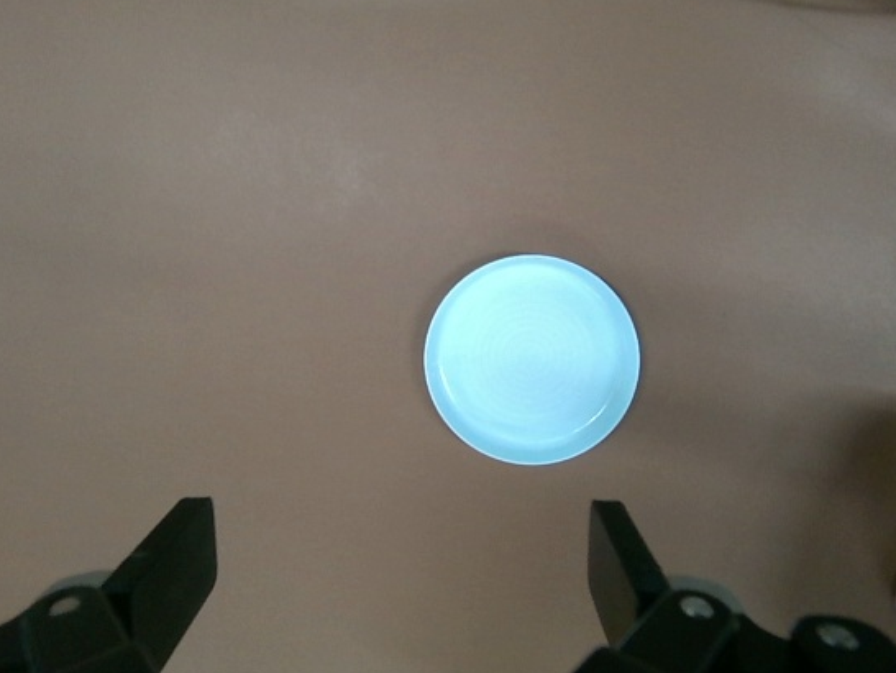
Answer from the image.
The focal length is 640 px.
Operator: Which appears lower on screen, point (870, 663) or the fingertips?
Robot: point (870, 663)
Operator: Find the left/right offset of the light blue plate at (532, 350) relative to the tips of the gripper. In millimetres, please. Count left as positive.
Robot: -90
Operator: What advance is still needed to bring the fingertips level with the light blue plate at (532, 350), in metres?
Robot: 0.402
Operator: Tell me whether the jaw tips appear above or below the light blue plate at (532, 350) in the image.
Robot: below
